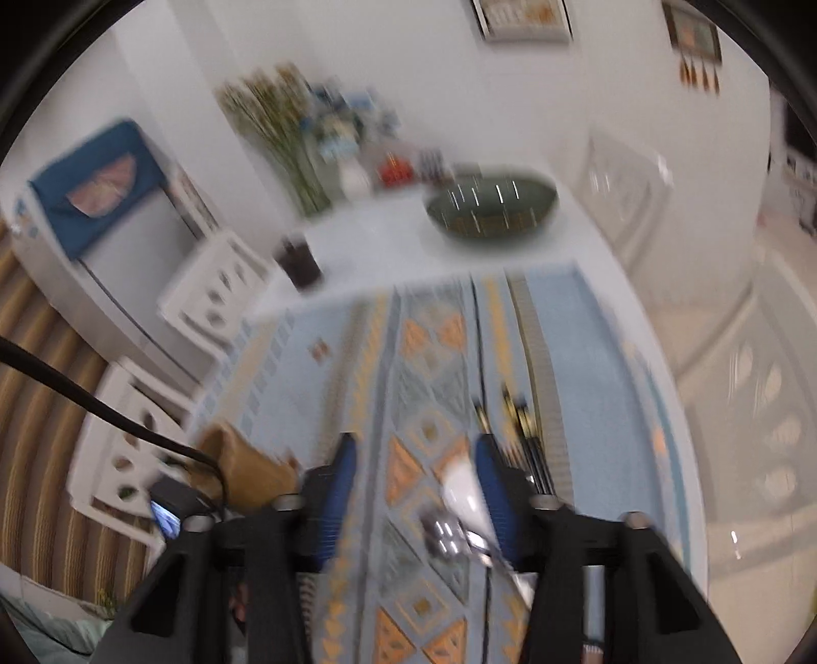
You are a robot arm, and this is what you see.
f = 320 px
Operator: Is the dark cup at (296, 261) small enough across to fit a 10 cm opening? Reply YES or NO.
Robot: YES
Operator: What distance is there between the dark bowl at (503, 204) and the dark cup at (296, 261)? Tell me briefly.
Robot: About 43.8 cm apart.
